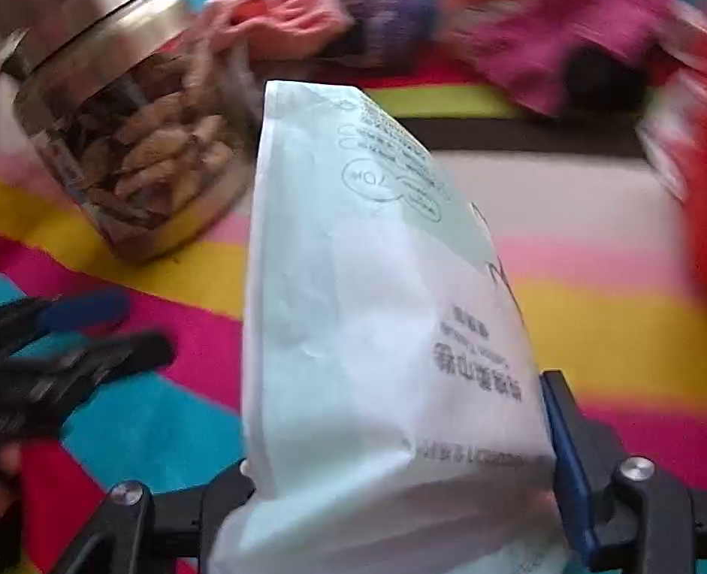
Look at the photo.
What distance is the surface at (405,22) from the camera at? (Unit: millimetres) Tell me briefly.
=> Estimated at 313 millimetres.
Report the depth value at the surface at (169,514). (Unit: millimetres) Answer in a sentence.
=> I'd estimate 79 millimetres.
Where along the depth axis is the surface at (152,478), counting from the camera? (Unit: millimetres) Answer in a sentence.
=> I'd say 172 millimetres.
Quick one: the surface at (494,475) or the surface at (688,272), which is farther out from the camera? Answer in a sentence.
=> That would be the surface at (688,272).
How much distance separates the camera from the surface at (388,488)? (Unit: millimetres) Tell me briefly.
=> Close to 64 millimetres.
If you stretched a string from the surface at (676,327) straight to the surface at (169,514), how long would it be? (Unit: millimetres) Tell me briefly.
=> Just about 173 millimetres.
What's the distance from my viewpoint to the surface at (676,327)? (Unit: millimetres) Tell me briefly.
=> Estimated at 142 millimetres.
